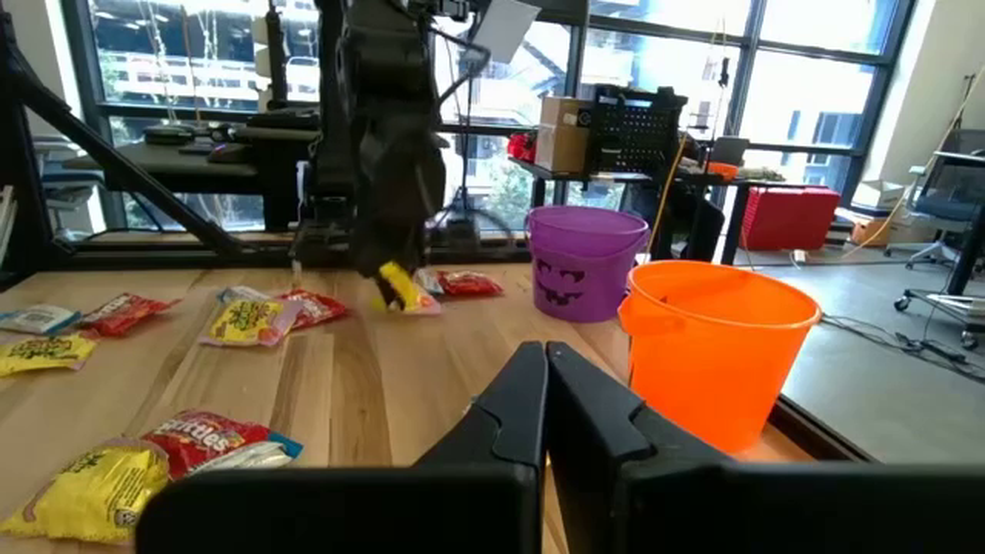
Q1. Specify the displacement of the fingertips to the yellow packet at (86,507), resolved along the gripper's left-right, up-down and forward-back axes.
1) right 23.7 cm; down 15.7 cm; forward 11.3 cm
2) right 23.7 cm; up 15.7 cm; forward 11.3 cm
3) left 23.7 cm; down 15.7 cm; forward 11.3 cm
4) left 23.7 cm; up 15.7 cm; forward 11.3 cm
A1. 3

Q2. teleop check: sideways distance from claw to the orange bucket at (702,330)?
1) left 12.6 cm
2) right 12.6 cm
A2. 2

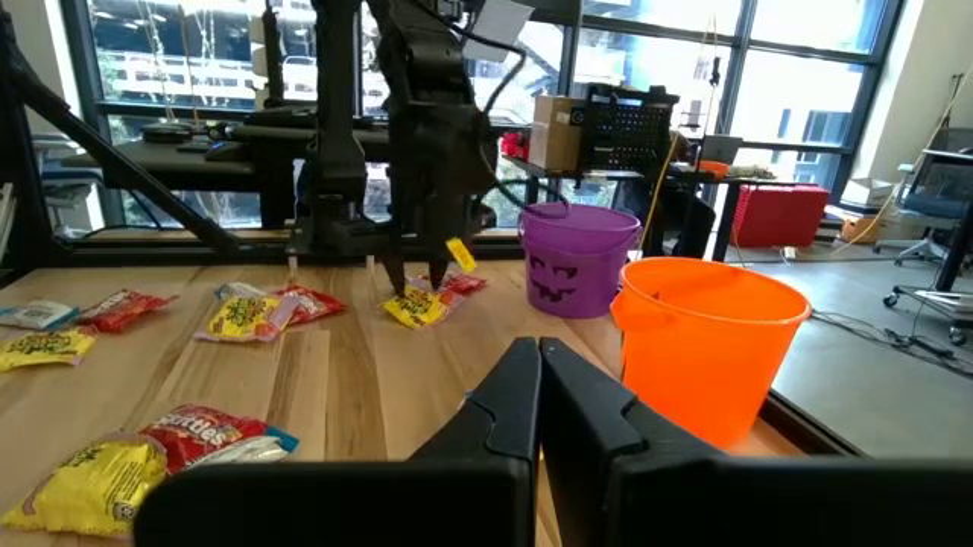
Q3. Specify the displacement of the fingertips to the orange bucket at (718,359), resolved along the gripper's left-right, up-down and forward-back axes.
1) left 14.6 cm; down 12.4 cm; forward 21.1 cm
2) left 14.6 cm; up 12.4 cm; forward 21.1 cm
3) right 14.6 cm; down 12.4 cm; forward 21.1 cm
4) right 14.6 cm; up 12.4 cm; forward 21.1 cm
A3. 3

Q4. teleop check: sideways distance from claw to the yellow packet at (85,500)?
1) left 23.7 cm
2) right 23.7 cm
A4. 1

